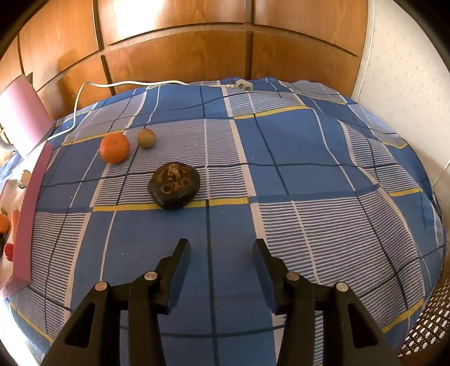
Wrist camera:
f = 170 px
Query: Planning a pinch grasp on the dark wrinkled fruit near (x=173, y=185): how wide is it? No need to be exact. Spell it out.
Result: five centimetres
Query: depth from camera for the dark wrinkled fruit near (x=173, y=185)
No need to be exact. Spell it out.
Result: fourteen centimetres
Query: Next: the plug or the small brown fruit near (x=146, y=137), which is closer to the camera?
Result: the small brown fruit
